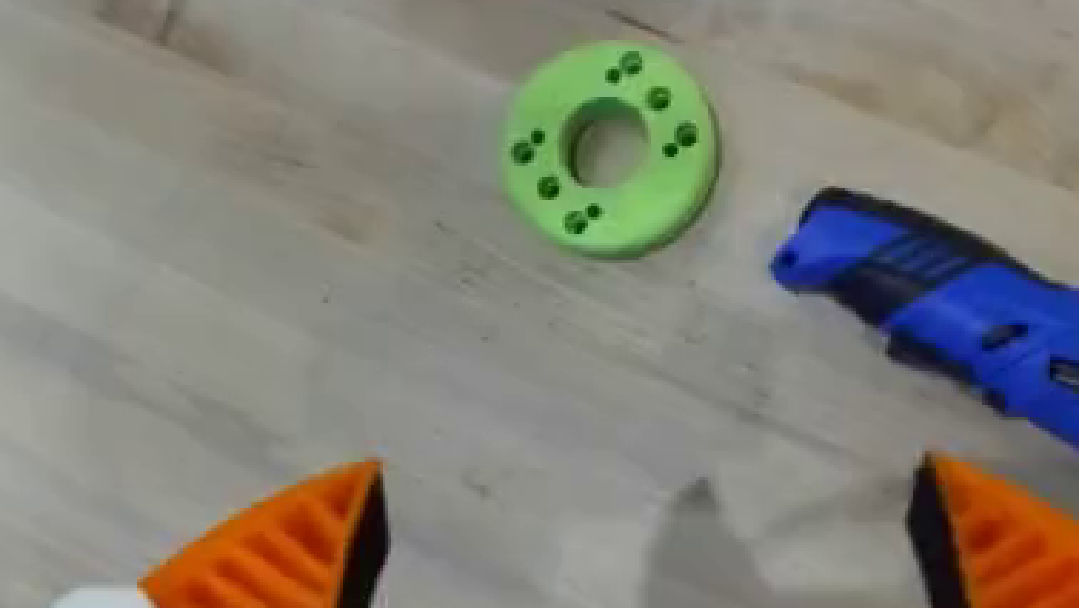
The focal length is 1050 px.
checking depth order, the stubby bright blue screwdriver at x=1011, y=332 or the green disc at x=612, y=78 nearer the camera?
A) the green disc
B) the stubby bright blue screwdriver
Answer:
B
